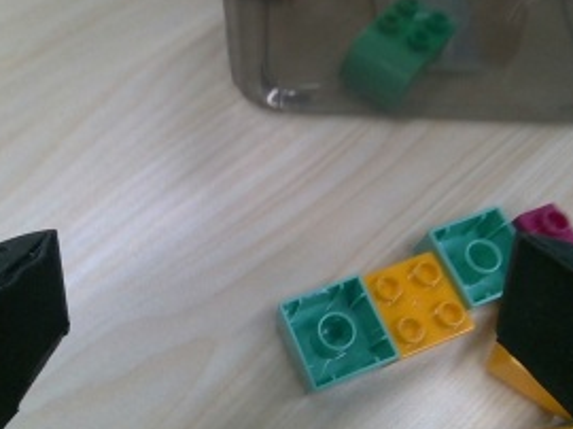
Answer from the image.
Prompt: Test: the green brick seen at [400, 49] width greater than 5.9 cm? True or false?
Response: false

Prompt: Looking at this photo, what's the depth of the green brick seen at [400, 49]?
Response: about 21.2 cm

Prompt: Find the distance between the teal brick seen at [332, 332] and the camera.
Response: about 16.2 cm

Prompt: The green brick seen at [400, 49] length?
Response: about 5.3 cm

